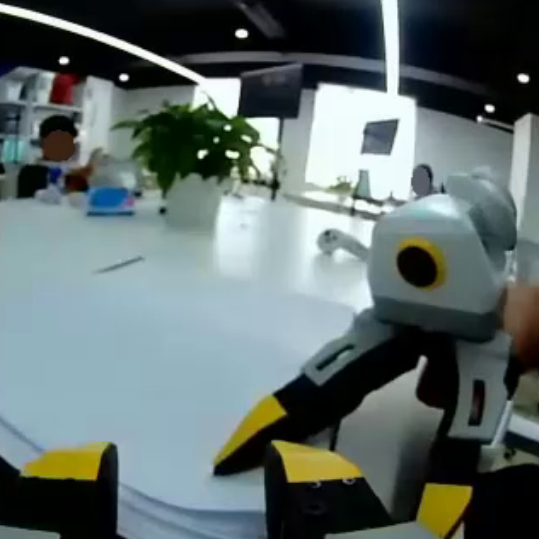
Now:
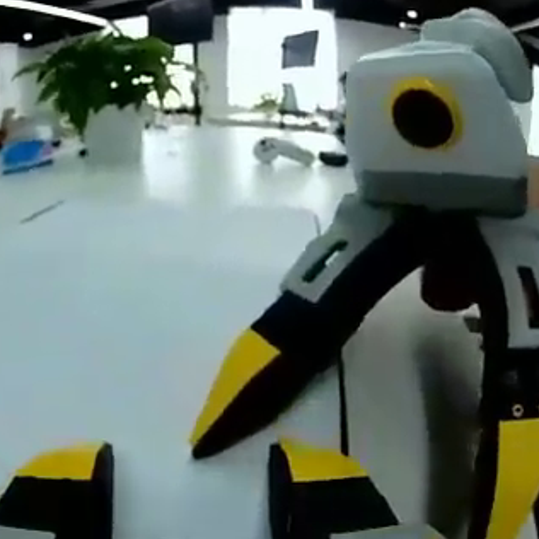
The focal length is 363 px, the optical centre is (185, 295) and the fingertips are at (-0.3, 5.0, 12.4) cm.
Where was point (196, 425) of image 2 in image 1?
[219, 454]
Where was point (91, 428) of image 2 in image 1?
[124, 434]
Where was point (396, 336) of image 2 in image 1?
[393, 418]
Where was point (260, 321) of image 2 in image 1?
[279, 391]
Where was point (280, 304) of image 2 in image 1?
[297, 382]
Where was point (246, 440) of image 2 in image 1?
[254, 469]
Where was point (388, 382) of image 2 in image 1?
[374, 450]
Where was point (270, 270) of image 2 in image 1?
[297, 353]
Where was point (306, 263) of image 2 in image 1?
[321, 356]
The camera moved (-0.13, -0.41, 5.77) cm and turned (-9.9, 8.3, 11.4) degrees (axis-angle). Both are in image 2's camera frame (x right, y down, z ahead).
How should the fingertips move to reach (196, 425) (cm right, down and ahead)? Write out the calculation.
Same point in image 1: (219, 454)
Lens distortion: too large to triangulate
Depth by eye ≈ 12.5 cm
Right of the camera ≈ 0.4 cm
Down from the camera ≈ 4.7 cm
Offset = (right, down, depth) - fingertips = (0.4, 4.7, 12.5) - (-0.3, 5.0, 12.4) = (0.7, -0.3, 0.1) cm
Between the fingers? yes
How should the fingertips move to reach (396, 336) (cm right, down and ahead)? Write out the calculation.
Same point in image 1: (393, 418)
Lens distortion: too large to triangulate
Depth by eye ≈ 18.4 cm
Right of the camera ≈ 12.3 cm
Down from the camera ≈ 2.4 cm
Offset = (right, down, depth) - fingertips = (12.3, 2.4, 18.4) - (-0.3, 5.0, 12.4) = (12.6, -2.6, 6.0) cm
Between the fingers? no
